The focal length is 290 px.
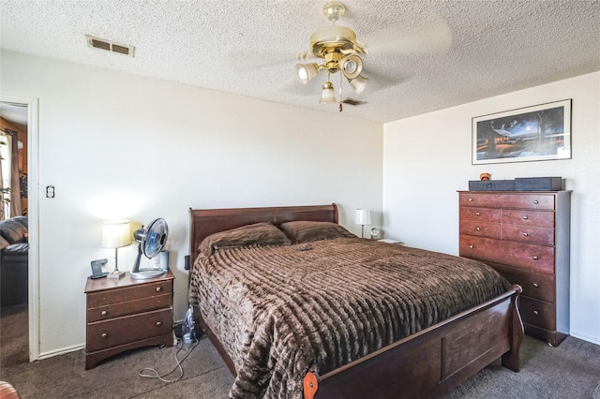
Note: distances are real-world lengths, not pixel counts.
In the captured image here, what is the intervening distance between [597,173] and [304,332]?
3.28 m

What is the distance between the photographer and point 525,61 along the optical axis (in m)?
2.56

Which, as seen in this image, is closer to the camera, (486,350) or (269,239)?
(486,350)

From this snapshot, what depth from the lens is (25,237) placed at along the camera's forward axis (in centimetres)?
394

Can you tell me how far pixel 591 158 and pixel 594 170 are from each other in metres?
0.12

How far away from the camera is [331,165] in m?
4.39

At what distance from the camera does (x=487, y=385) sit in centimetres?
213

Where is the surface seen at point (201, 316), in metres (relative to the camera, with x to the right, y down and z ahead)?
(-0.95, 1.12, 2.83)

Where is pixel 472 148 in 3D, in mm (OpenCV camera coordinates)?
(2196, -652, 3760)

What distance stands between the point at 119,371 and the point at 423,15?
11.1 ft

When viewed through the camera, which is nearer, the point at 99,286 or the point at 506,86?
the point at 99,286

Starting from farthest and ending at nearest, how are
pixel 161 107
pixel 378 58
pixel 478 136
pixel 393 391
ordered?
pixel 478 136 > pixel 161 107 > pixel 378 58 > pixel 393 391

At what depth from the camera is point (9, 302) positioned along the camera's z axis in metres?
3.49

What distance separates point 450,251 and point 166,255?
11.7ft

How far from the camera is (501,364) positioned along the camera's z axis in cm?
238

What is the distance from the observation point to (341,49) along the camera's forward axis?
1897 millimetres

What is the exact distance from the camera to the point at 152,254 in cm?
274

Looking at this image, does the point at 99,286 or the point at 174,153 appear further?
the point at 174,153

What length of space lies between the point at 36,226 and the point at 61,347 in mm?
1096

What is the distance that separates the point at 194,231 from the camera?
10.5ft

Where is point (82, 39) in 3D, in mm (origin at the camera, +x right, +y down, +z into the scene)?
(-1662, -1224, 2256)

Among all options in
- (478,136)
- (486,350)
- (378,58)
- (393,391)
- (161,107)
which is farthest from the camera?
(478,136)

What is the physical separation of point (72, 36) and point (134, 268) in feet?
6.36
